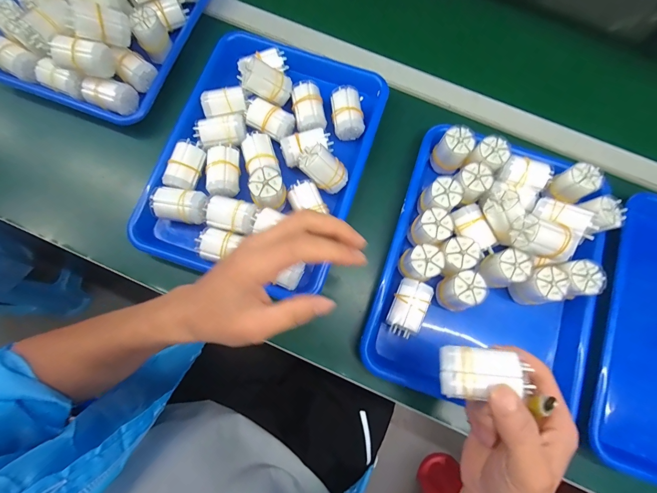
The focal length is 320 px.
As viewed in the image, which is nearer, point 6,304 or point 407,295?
point 407,295

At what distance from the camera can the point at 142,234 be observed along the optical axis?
0.398 metres

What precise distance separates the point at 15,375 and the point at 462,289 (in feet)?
1.422

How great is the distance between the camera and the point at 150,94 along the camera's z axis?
434 millimetres

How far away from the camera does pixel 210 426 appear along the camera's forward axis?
0.387 metres

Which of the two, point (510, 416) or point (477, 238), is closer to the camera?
point (510, 416)

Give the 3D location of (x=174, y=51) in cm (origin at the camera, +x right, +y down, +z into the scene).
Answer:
(-21.4, -27.0, 44.3)

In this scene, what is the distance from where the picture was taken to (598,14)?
1.304 m

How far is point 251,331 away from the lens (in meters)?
0.235

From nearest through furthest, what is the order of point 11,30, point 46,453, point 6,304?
point 46,453
point 11,30
point 6,304

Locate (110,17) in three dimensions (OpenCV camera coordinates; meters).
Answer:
(-0.260, -0.274, 0.383)

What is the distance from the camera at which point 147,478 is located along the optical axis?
0.276 meters

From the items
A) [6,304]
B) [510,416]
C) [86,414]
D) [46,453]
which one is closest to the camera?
[510,416]

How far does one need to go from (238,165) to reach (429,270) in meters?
0.265

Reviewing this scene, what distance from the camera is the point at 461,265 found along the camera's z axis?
13.90 inches

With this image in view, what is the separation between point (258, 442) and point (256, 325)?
300 mm

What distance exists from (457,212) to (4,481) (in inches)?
18.08

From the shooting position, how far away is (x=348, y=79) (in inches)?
17.81

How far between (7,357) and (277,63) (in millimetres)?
439

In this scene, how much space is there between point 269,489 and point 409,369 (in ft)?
0.731

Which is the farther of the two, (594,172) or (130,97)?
(130,97)

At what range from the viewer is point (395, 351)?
0.389 m

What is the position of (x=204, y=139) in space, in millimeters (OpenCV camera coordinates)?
(-159, -136, 409)
